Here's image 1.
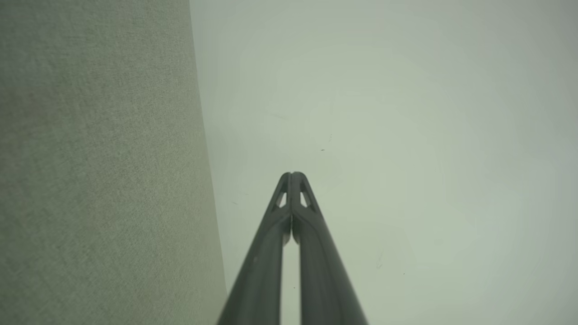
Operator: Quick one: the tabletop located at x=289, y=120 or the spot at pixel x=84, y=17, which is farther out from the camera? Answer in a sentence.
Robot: Between the spot at pixel x=84, y=17 and the tabletop located at x=289, y=120, the object deeper in the scene is the tabletop located at x=289, y=120.
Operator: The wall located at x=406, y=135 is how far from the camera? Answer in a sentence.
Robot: The camera is separated from the wall located at x=406, y=135 by 523 mm.
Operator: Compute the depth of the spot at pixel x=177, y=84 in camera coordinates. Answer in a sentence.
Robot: The distance between the lens and the spot at pixel x=177, y=84 is 233 mm.
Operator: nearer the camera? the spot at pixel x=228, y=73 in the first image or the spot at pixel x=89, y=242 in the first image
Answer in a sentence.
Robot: When the spot at pixel x=228, y=73 in the first image and the spot at pixel x=89, y=242 in the first image are compared by distance to the camera, the closer is the spot at pixel x=89, y=242 in the first image.
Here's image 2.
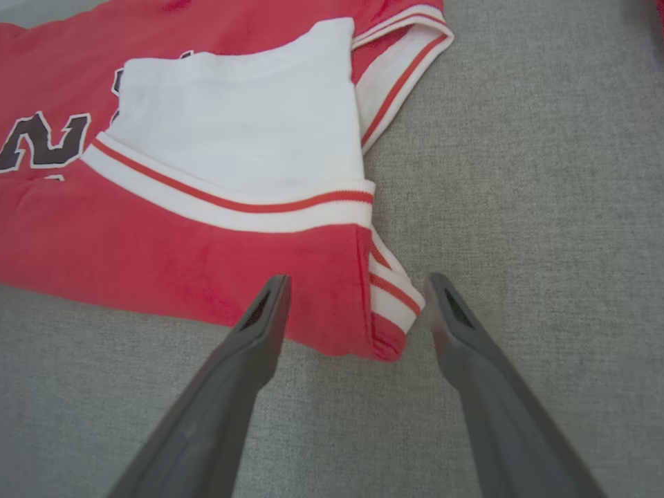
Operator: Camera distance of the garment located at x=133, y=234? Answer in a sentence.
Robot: The z-distance from the camera to the garment located at x=133, y=234 is 163 mm.
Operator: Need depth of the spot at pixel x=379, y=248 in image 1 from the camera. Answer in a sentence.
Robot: The camera depth at the spot at pixel x=379, y=248 in image 1 is 674 mm.
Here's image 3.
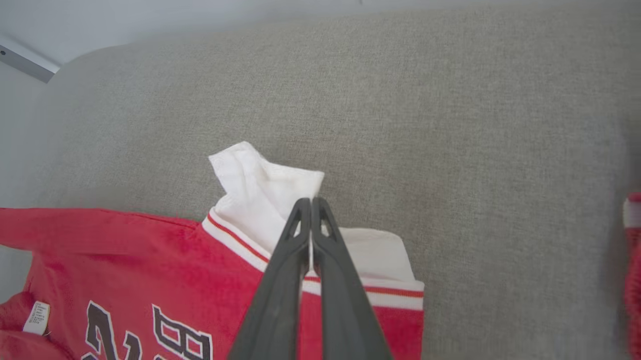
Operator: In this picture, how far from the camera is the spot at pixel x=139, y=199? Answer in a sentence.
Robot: The depth of the spot at pixel x=139, y=199 is 234 mm.
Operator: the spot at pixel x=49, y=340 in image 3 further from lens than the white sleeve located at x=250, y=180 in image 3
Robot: yes
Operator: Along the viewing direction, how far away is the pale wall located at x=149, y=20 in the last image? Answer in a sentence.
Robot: Relative to the camera, the pale wall located at x=149, y=20 in the last image sits at a depth of 489 mm.
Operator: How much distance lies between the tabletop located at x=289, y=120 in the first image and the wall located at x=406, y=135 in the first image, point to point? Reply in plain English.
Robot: Straight-line distance, the tabletop located at x=289, y=120 in the first image to the wall located at x=406, y=135 in the first image: 283 mm.
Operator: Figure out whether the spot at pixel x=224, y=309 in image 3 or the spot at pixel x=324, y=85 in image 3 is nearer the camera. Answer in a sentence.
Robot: Between the spot at pixel x=324, y=85 in image 3 and the spot at pixel x=224, y=309 in image 3, the lens is nearest to the spot at pixel x=224, y=309 in image 3.
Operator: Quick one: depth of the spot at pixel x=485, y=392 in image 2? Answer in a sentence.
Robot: Measured from the camera, the spot at pixel x=485, y=392 in image 2 is 67 mm away.
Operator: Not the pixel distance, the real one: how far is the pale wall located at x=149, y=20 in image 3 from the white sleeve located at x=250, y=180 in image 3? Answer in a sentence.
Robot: The straight-line distance between the pale wall located at x=149, y=20 in image 3 and the white sleeve located at x=250, y=180 in image 3 is 560 mm.
